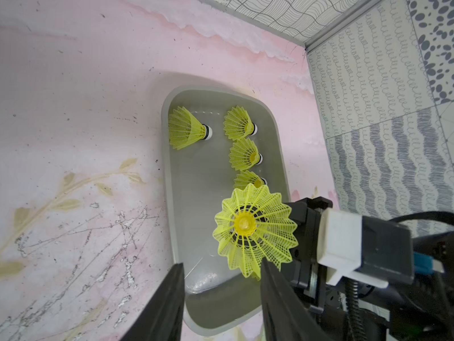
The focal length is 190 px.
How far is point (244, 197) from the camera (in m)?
0.15
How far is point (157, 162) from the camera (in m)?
0.32
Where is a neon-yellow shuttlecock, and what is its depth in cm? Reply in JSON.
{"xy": [254, 230], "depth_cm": 14.8}
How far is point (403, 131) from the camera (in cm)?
55.2
